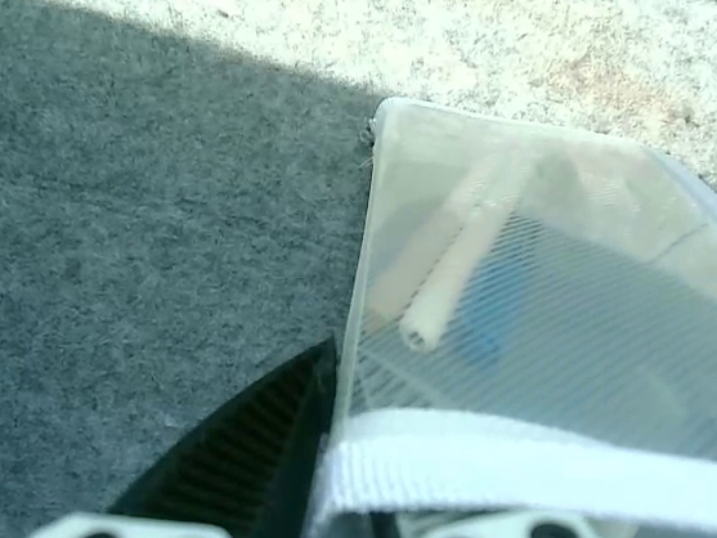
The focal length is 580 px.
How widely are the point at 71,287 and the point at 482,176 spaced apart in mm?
194

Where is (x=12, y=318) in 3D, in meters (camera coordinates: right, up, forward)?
(-0.162, -0.023, 0.273)

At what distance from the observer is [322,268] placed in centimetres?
27.2

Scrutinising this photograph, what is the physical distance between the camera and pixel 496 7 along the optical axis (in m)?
0.27

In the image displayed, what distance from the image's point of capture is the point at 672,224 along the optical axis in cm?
24.6

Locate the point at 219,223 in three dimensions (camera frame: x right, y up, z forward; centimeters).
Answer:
(-6.5, 2.1, 27.1)

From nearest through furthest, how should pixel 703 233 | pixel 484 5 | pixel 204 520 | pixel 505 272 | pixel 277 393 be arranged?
pixel 204 520 → pixel 277 393 → pixel 505 272 → pixel 703 233 → pixel 484 5

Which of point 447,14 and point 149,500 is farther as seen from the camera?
point 447,14

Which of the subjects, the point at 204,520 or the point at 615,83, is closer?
the point at 204,520

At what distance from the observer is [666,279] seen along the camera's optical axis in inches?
8.89

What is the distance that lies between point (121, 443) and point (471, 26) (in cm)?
25.4

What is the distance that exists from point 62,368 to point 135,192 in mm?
91

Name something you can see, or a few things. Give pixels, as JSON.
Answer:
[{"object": "white stick", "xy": [453, 279]}]

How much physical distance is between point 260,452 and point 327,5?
223mm

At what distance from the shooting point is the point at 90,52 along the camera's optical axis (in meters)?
0.27

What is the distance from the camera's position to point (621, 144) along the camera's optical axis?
10.62 inches

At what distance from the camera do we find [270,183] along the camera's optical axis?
0.27 metres

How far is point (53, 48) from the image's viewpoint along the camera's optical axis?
26.4 centimetres
